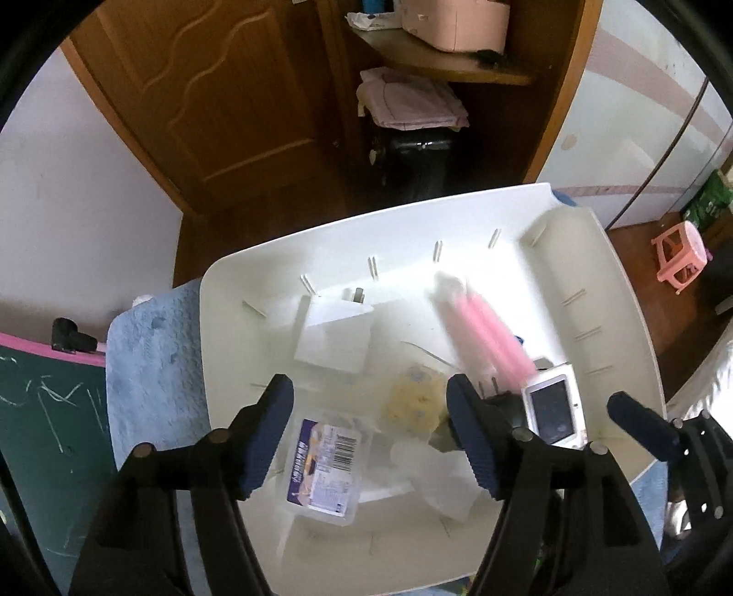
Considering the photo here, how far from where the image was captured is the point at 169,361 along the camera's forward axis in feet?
0.793

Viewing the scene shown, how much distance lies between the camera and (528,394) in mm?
182

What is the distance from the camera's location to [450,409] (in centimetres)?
10.5

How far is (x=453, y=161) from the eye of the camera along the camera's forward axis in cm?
77.4

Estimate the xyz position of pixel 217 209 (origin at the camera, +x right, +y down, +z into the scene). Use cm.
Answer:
(-71.2, -45.9, 114.1)

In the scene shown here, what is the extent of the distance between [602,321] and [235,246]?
1.169 m

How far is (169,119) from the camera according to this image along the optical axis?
662 millimetres

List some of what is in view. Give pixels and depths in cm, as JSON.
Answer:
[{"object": "purple barcode label", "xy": [321, 468], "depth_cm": 17.1}]

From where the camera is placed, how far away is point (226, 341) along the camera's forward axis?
180mm

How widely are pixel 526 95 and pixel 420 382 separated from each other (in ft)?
1.997

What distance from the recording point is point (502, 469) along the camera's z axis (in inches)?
2.41

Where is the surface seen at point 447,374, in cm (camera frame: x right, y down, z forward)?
(6.5, 5.5, 21.8)

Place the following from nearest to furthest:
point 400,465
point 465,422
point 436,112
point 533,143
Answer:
point 465,422
point 400,465
point 533,143
point 436,112

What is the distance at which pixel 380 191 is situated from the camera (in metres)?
1.052

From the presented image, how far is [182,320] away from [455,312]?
27.7 cm

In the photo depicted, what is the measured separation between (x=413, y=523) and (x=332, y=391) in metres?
0.132

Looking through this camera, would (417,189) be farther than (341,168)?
No

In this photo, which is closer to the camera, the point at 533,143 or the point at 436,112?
the point at 533,143
